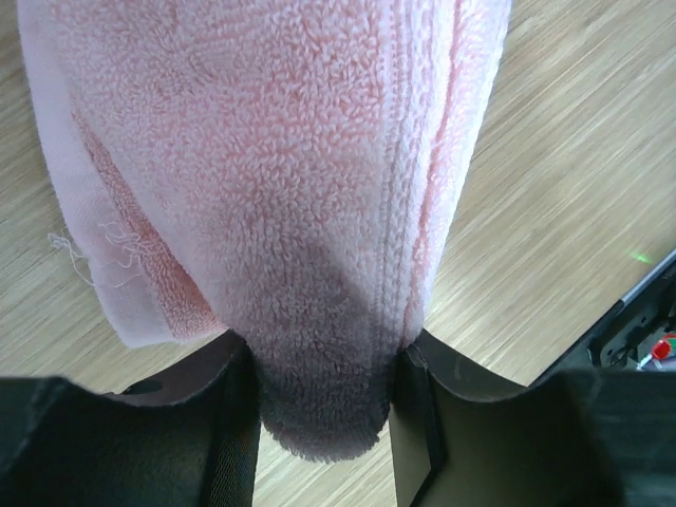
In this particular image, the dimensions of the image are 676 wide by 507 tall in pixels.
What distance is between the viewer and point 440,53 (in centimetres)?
7.4

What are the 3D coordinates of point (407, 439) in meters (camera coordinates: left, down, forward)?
(-0.014, 0.038, 0.085)

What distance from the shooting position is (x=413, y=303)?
0.304 ft

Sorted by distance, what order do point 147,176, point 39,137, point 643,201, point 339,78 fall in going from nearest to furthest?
point 339,78 < point 147,176 < point 39,137 < point 643,201

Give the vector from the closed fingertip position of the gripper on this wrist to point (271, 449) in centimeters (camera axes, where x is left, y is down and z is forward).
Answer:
(3.1, 8.2, 6.4)

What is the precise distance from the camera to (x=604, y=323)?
0.326 meters

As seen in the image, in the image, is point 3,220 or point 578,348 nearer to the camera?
point 3,220

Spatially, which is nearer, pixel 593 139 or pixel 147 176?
pixel 147 176

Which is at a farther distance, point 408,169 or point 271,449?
point 271,449

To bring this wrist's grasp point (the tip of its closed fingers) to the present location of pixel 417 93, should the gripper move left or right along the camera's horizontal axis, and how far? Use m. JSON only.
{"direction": "right", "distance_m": 0.017}

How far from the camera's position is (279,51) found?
7.2cm

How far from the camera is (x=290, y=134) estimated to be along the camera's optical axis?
0.075 meters

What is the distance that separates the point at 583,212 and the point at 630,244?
0.077 m

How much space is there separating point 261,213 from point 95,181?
0.060 meters

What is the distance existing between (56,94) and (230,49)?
2.22 inches

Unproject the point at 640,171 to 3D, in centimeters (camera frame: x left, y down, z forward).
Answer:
(-19.5, -5.5, 26.6)

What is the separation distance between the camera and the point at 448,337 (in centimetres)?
24.3

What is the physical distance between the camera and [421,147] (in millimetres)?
78

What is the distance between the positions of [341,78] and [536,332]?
26.9 cm

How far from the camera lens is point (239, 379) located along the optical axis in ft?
0.270

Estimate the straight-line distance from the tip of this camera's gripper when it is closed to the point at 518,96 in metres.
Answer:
0.133

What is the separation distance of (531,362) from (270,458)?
0.199 meters

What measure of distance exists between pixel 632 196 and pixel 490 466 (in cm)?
29.2

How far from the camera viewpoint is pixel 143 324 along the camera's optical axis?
12.9 cm

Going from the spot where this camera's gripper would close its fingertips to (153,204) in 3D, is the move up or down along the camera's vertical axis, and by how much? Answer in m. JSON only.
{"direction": "up", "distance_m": 0.030}

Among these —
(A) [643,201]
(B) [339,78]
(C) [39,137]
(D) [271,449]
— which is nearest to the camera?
(B) [339,78]

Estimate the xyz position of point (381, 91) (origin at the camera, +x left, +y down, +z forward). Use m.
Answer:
(-0.007, -0.029, 0.072)
